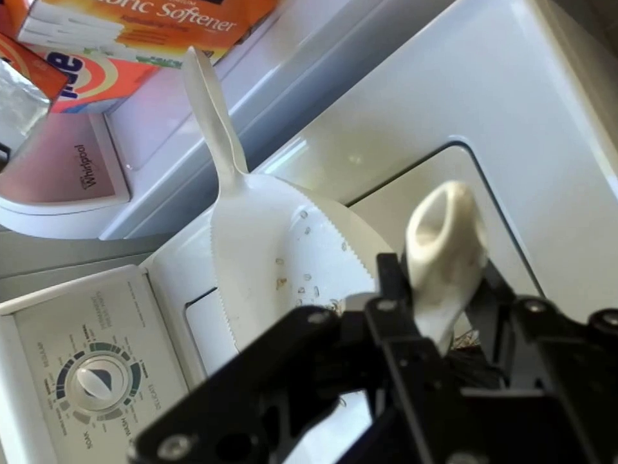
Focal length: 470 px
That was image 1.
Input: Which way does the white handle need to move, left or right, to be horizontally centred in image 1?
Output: Right
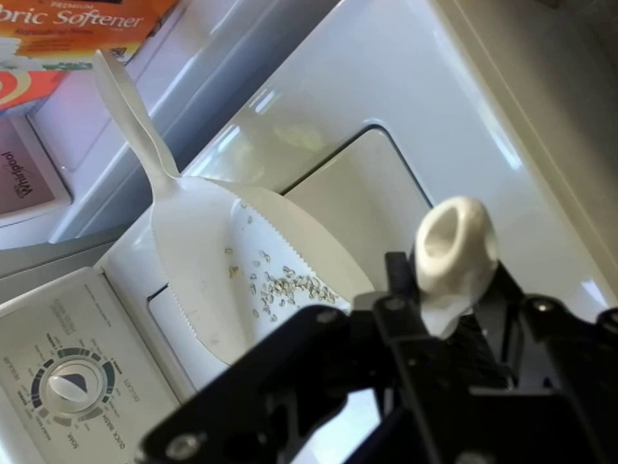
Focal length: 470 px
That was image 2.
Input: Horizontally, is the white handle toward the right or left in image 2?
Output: Right
